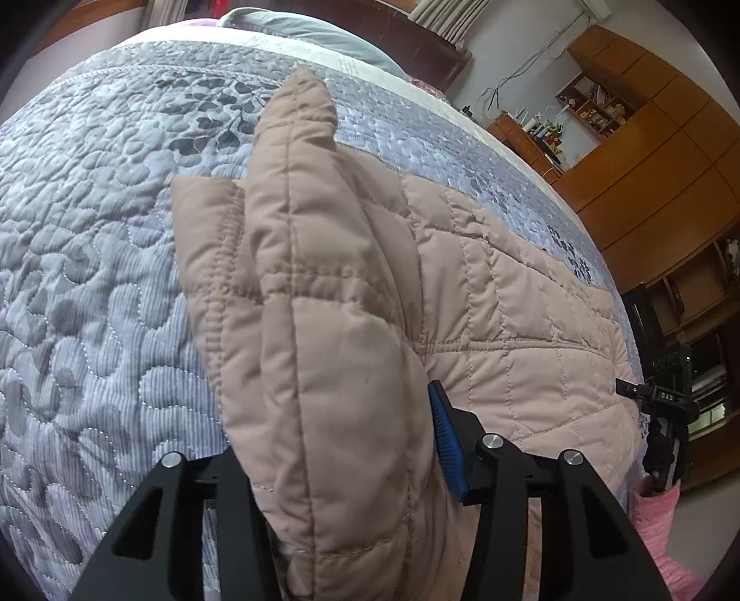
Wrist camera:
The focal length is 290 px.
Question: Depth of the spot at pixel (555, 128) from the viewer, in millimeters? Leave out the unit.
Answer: 2073

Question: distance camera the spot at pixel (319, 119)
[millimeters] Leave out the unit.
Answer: 98

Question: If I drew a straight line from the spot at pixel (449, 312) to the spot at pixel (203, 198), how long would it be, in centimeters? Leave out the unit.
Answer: 12.5

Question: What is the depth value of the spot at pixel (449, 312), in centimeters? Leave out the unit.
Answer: 13.7

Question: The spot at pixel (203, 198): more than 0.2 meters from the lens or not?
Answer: No.

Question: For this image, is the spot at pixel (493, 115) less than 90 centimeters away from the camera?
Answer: No.

